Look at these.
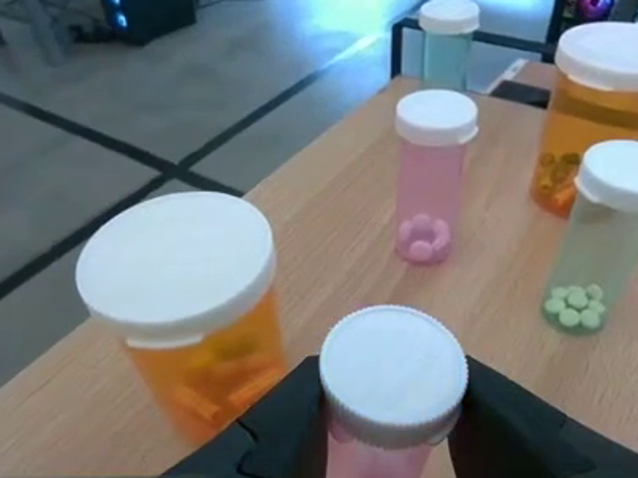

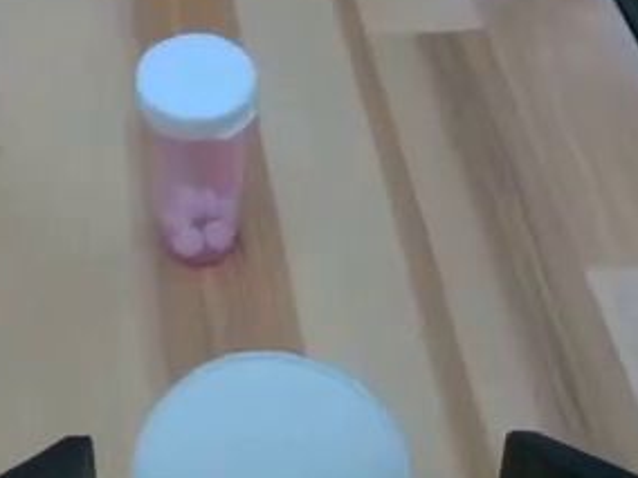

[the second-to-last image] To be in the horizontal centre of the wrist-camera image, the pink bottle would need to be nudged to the left.
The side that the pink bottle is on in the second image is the left.
